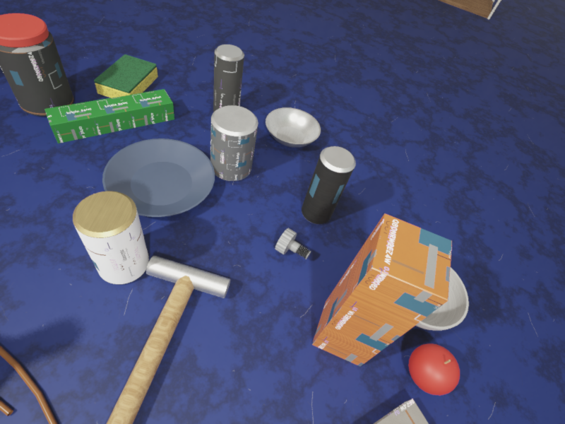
Prompt: I'd like to know the distance between the can near (x=232, y=142) and the point at (x=38, y=389). Round it.
Response: Approximately 15 in.

Prompt: Is the box near (x=109, y=115) in front of the hammer near (x=163, y=329), as seen from the camera?
Response: No.

Prompt: I'd like the distance from the camera to the point at (x=38, y=389). Round it.
Response: Approximately 15 in.

Prompt: From the camera, how far is the can near (x=232, y=142)? Round it.
Response: Approximately 21 in.

Prompt: Tell me the distance between the hammer near (x=163, y=329) and the box near (x=109, y=115). Round it.
Response: Approximately 16 in.

Prompt: how far is it the point at (x=492, y=222) to the point at (x=166, y=312)
Round it.
Response: Approximately 24 in.

Prompt: Find out if the point at (x=255, y=171) is farther than 20 in from the camera
Response: Yes.

